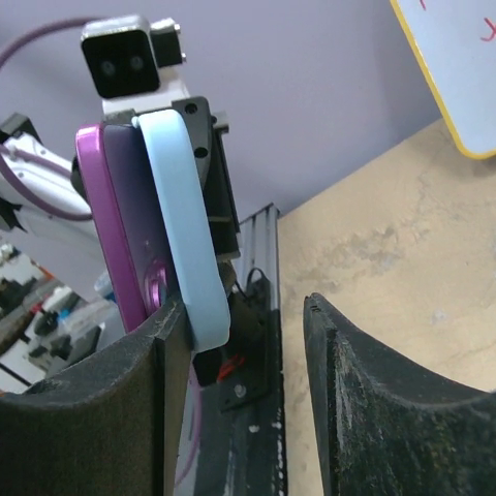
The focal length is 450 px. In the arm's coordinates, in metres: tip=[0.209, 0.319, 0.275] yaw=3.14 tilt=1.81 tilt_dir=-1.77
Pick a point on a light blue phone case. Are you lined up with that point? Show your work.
Light blue phone case: at (162, 128)
Where the gripper would land, going straight down: (247, 301)
Error right in the picture ≈ 0.016 m (measured parallel to the ground, though from here the point appears left of the landing spot)
Error up in the picture ≈ 0.007 m
Picture right, in the arm's axes = (cos(yaw), sin(yaw)) = (cos(3.14), sin(3.14)) = (-1.000, 0.002)
Picture up, in the arm's axes = (-sin(yaw), cos(yaw)) = (-0.002, -1.000)
Move = error right × picture right + error up × picture up = 0.016 × (-1.000, 0.002) + 0.007 × (-0.002, -1.000) = (-0.016, -0.007) m
Target = tip + move = (0.209, 0.319) + (-0.016, -0.007) = (0.193, 0.312) m
Length of the move = √((-0.016)² + (-0.007)²) = 0.017 m
Lined up (within 0.02 m)? 0.017 < 0.02, so yes
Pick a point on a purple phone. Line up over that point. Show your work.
Purple phone: at (111, 149)
Where the gripper would land, going straight down: (247, 301)
Error right in the picture ≈ 0.001 m
Error up in the picture ≈ 0.007 m
Picture right, in the arm's axes = (cos(yaw), sin(yaw)) = (cos(3.14), sin(3.14)) = (-1.000, 0.002)
Picture up, in the arm's axes = (-sin(yaw), cos(yaw)) = (-0.002, -1.000)
Move = error right × picture right + error up × picture up = 0.001 × (-1.000, 0.002) + 0.007 × (-0.002, -1.000) = (-0.001, -0.007) m
Target = tip + move = (0.209, 0.319) + (-0.001, -0.007) = (0.208, 0.312) m
Length of the move = √((-0.001)² + (-0.007)²) = 0.007 m
Already lined up (within 0.02 m)? 0.007 < 0.02, so yes
